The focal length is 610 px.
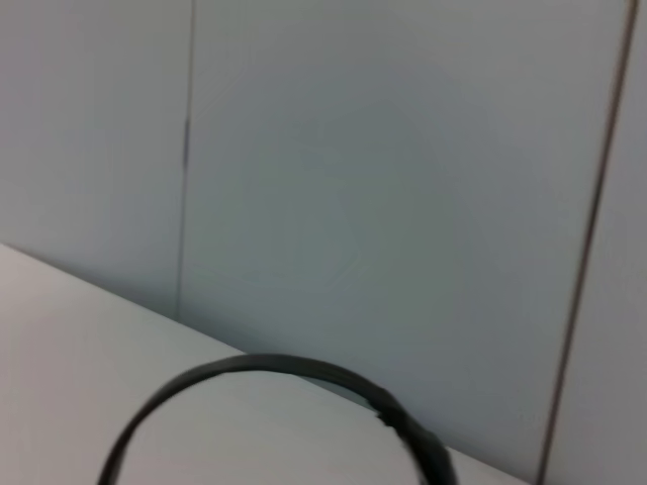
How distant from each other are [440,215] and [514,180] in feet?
0.205

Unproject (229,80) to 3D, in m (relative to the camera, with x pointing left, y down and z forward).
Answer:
(0.093, -0.153, 0.574)

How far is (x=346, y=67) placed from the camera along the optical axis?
0.498 m

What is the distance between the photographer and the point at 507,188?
435 mm

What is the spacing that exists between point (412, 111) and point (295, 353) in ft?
0.813

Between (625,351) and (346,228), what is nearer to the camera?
(625,351)

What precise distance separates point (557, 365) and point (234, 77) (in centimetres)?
37.2

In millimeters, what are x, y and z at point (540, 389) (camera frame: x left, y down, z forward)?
(-151, 105, 443)

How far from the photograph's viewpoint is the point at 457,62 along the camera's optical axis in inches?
17.41

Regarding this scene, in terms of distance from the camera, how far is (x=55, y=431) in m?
0.403

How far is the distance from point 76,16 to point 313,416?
50.2cm

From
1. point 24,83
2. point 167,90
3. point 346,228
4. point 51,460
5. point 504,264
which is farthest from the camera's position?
point 24,83

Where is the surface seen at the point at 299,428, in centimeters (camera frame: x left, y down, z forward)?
(2.2, 13.6, 45.1)

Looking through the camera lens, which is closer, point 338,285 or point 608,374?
point 608,374

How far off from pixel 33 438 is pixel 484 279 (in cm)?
32.3

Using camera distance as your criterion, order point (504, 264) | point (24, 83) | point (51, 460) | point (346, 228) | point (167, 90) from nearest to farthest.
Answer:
point (51, 460), point (504, 264), point (346, 228), point (167, 90), point (24, 83)

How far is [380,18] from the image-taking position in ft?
1.553

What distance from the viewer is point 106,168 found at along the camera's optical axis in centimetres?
68.3

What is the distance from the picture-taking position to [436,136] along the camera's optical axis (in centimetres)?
46.1

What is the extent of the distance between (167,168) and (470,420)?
1.265 feet

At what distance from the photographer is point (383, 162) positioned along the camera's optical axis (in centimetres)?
49.0

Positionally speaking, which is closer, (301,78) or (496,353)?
(496,353)

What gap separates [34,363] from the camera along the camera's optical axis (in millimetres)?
491
